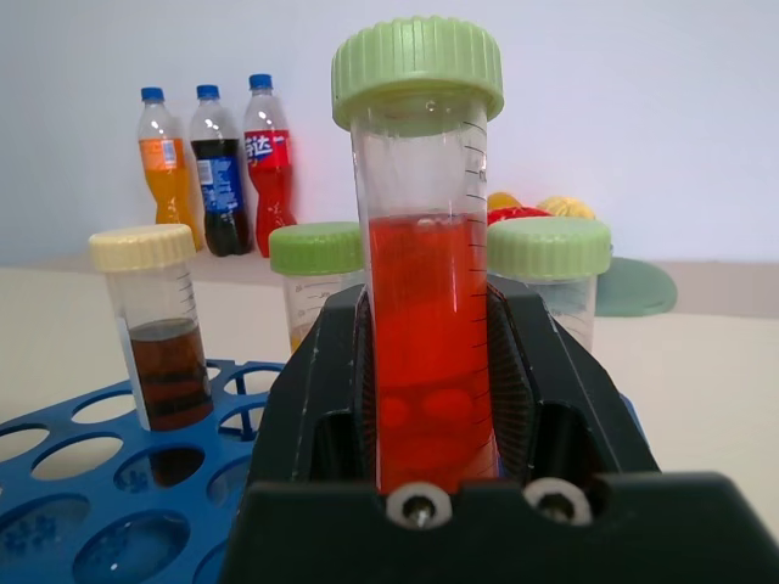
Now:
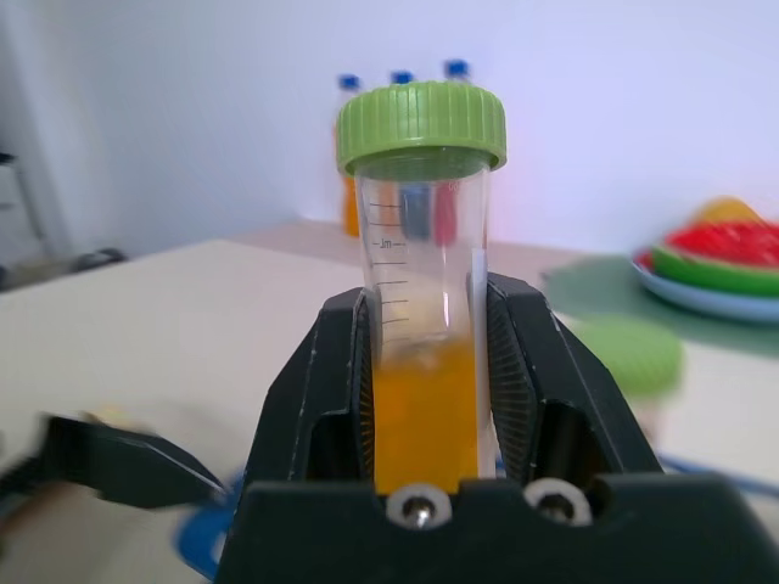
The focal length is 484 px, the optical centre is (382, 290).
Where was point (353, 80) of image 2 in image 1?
[157, 93]
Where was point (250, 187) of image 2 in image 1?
[47, 209]
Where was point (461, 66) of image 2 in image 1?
[267, 80]
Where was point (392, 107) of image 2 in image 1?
moved
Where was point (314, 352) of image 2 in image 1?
on the gripper
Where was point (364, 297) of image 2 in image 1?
on the gripper
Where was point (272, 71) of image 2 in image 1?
[66, 80]
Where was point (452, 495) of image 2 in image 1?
on the gripper
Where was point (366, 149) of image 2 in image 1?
moved
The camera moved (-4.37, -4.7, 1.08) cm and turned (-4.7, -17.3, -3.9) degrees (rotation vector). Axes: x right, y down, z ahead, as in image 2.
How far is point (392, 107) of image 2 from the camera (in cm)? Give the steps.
Match in image 1: it moved, so can't triangulate
Estimated depth ≈ 8.1 cm
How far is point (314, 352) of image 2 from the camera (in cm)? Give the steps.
Match in image 1: it moves with the camera, so can't triangulate
Estimated depth ≈ 7.7 cm
